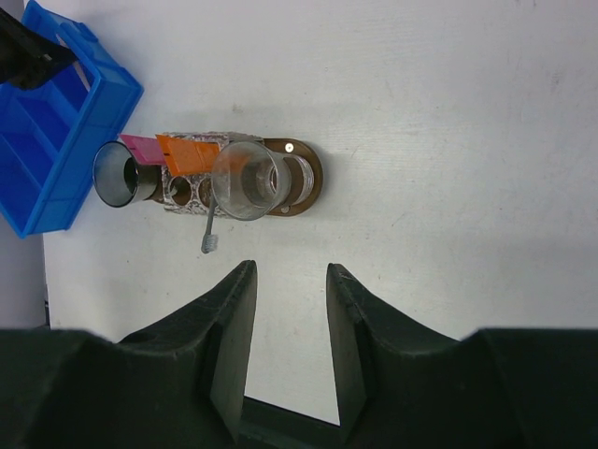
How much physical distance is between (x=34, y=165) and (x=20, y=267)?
25.3cm

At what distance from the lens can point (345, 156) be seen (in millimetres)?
466

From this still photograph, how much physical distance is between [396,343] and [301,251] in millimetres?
442

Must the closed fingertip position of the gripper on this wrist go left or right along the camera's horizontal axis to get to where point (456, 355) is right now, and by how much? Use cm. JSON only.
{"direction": "right", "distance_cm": 2.0}

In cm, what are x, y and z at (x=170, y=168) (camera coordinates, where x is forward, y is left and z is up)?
(36.0, 12.4, 5.3)

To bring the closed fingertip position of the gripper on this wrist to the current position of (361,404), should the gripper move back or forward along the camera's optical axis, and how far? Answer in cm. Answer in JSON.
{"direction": "back", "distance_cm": 7.7}

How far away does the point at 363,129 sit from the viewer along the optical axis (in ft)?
1.485

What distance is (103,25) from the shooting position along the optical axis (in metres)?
0.614

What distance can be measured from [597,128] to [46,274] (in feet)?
3.089

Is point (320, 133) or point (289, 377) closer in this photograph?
point (320, 133)

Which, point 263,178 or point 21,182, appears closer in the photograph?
point 263,178

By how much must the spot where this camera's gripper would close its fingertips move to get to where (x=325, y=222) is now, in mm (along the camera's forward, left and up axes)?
(339, -41, 20)

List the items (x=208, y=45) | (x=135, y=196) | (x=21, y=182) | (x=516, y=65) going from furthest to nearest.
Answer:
(x=21, y=182)
(x=208, y=45)
(x=135, y=196)
(x=516, y=65)

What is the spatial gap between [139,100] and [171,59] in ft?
0.295

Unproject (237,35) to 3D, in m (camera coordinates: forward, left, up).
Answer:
(0.510, 0.083, 0.262)

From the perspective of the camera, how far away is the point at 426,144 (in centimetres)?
42.4

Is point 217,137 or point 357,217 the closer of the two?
point 217,137

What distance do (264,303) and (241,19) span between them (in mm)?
403

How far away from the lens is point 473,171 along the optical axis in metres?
0.407

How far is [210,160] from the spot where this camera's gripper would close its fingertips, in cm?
28.6

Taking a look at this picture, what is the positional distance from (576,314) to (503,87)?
25.1 cm

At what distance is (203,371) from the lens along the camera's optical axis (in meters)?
0.066

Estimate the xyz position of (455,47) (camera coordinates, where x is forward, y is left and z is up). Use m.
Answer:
(0.399, -0.174, 0.193)

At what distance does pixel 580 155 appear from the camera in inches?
14.34

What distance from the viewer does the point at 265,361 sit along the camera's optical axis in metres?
0.556

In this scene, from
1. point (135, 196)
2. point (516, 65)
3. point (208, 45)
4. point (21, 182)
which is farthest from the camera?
point (21, 182)

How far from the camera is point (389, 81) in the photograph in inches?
17.05
